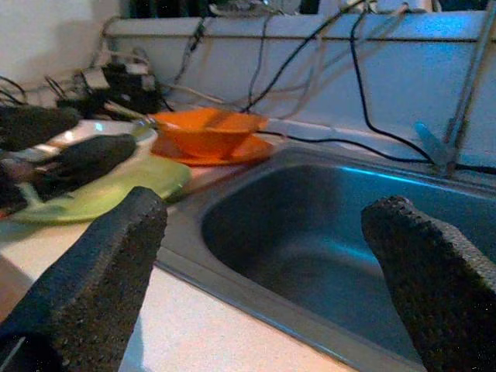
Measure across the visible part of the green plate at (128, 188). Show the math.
True size ≈ 16.9 cm
Edge pixels: (46, 223), (185, 165)
Apparent size = sqrt((185 - 46)^2 + (223 - 165)^2) = 151 px
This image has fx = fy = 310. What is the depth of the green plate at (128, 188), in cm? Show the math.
Depth = focal length * true size / apparent size = 310 * 16.9 / 151 = 34.7 cm
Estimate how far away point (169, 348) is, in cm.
17.8
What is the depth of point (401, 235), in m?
0.081
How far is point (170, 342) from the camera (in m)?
0.181
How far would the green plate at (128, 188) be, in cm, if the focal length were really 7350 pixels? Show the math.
Depth = focal length * true size / apparent size = 7350 * 16.9 / 151 = 822.6 cm
